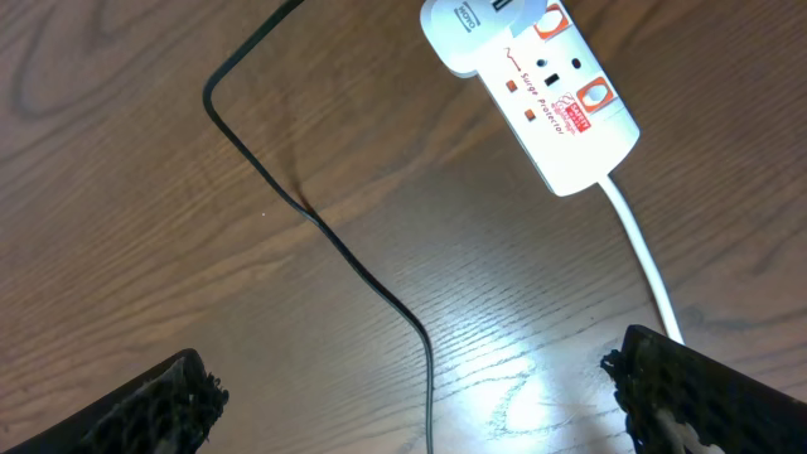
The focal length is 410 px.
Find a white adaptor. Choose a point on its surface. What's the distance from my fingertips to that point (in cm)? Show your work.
Where the fingertips would meet: pixel (398, 375), depth ≈ 9.5 cm
White adaptor: pixel (531, 63), depth ≈ 25.8 cm
Ahead = object depth − fingertip depth = 25.8 − 9.5 = 16.3 cm
Right of the fingertips ≈ 8.4 cm
Down from the fingertips ≈ -13.7 cm
Straight-line distance = √(ahead² + right² + down²) = √(16.3² + 8.4² + (-13.7)²) = 22.9 cm
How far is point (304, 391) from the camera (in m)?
0.366
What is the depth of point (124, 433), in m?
0.069
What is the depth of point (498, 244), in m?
0.309
